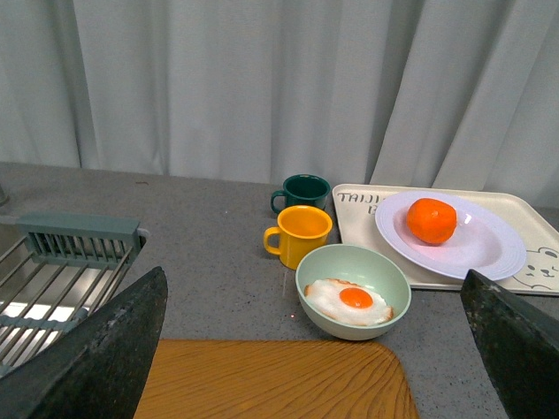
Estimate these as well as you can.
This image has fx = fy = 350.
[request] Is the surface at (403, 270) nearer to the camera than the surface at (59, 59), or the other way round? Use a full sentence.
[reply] Depth-wise, of the surface at (59, 59) and the surface at (403, 270), the nearer is the surface at (403, 270).
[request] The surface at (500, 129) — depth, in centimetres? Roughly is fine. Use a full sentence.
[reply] The range from the camera to the surface at (500, 129) is 61 cm.
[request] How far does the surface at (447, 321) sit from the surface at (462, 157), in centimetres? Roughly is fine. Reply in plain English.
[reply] Straight-line distance, the surface at (462, 157) to the surface at (447, 321): 34 cm.
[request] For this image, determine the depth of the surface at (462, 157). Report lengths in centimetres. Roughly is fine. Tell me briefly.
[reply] The surface at (462, 157) is at a depth of 65 cm.
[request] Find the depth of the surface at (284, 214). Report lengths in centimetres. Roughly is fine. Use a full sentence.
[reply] The picture puts the surface at (284, 214) at a depth of 50 cm.
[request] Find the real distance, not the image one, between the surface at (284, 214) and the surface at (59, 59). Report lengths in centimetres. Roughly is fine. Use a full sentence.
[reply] The surface at (284, 214) and the surface at (59, 59) are 50 cm apart.
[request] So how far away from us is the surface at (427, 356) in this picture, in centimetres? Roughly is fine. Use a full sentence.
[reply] Relative to the camera, the surface at (427, 356) sits at a depth of 39 cm.
